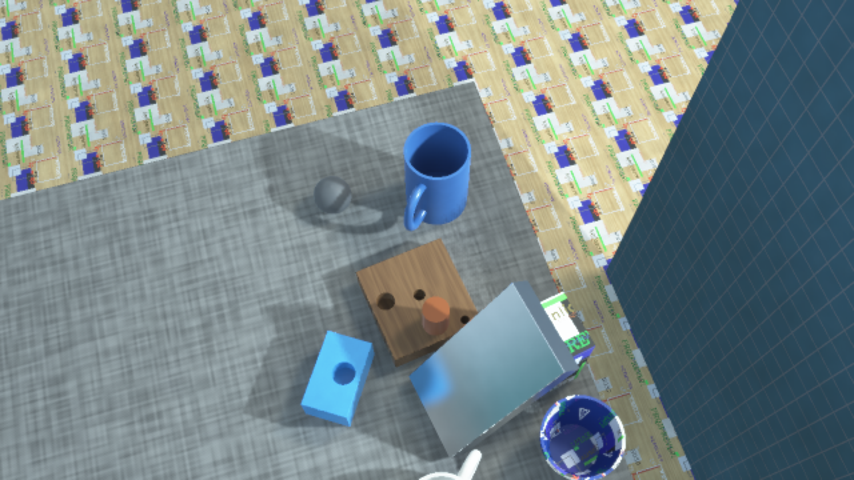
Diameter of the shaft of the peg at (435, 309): 2.7 centimetres
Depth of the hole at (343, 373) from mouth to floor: 2.0 centimetres
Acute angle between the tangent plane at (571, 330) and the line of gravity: 90°
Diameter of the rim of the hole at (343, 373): 2.4 centimetres
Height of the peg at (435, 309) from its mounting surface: 4.0 centimetres
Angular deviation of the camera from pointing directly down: 25°
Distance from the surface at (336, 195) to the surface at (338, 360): 18.8 centimetres
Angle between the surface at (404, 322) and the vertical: 90°
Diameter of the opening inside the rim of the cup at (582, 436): 7.4 centimetres
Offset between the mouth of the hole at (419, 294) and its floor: 2.1 centimetres
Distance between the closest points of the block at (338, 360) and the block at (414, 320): 1.5 centimetres
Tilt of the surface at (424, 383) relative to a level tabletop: 52°
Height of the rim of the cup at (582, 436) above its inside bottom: 5.4 centimetres
